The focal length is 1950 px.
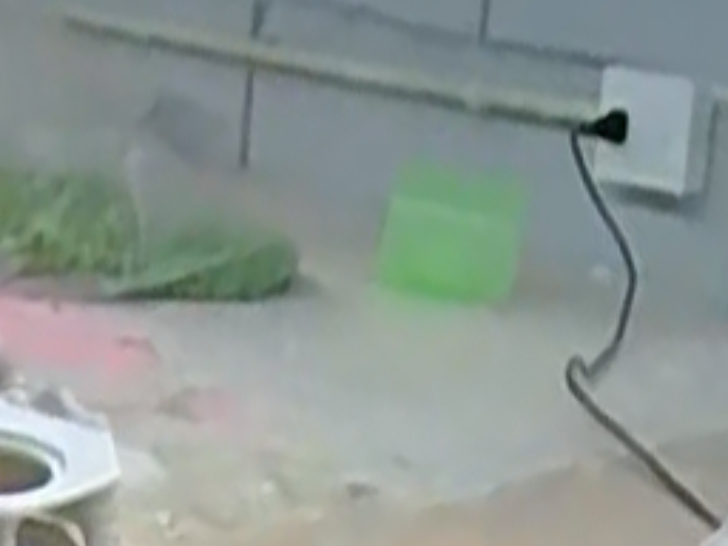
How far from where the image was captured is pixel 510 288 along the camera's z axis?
4.989 feet

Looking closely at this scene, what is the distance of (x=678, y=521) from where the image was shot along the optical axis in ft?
3.25

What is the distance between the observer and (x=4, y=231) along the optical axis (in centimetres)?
135.6

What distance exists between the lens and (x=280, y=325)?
1.33 m

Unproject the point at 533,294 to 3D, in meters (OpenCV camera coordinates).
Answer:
(0.128, 0.017, 1.510)

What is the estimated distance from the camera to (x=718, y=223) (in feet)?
4.98

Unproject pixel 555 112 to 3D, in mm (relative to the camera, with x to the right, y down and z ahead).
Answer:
(155, -130, 1626)

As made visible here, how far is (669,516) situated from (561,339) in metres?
0.41

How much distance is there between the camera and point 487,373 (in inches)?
52.96

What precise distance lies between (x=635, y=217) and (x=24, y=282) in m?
0.48

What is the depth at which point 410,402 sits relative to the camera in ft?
4.23

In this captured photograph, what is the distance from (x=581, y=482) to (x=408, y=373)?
31.8 cm

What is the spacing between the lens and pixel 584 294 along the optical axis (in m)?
1.50

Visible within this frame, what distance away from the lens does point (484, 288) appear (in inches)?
59.63

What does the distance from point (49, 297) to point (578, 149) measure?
0.45 meters

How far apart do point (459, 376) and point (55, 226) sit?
307mm

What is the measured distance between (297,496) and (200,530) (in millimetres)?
54

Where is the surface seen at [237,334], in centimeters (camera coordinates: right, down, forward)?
(-8.4, 4.0, 129.9)
